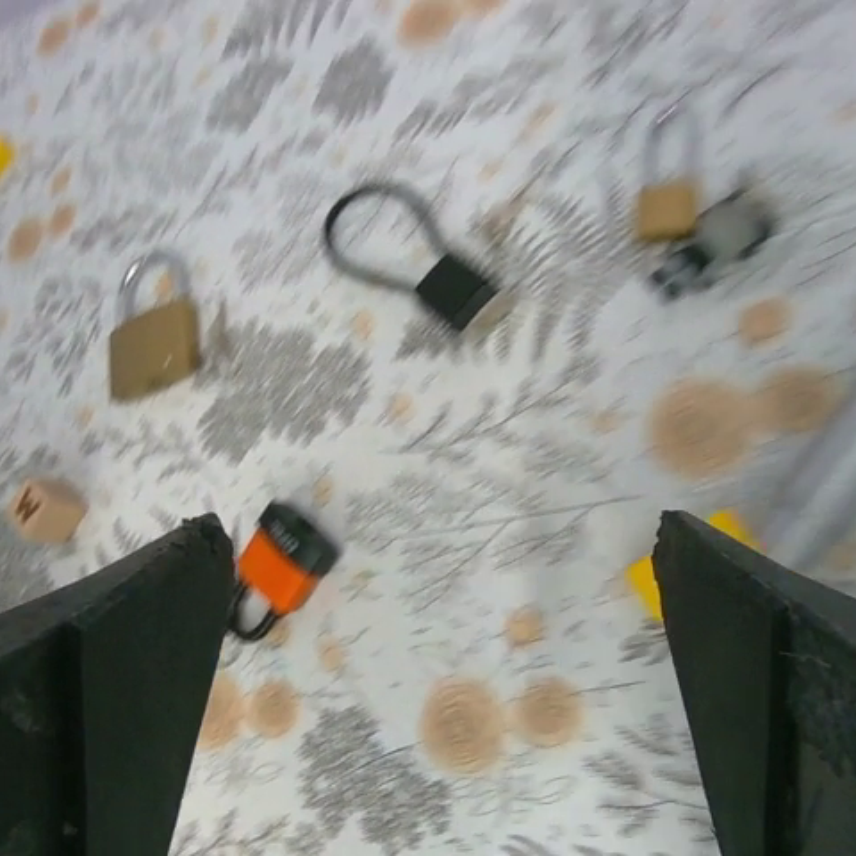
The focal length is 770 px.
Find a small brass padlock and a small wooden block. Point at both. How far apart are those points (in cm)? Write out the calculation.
Small brass padlock: pixel (152, 343), depth ≈ 48.3 cm
Small wooden block: pixel (47, 509), depth ≈ 47.0 cm
Gap in the image plane ≈ 11.9 cm
Depth gap = 48.3 − 47.0 = 1.3 cm
Straight-line distance = √(gap in the image plane² + depth gap²) = √(11.9² + 1.3²) = 12.0 cm
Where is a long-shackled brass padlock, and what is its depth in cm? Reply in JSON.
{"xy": [673, 182], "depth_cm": 36.6}
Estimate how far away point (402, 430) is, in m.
0.407
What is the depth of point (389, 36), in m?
0.487
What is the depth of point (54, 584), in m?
0.489
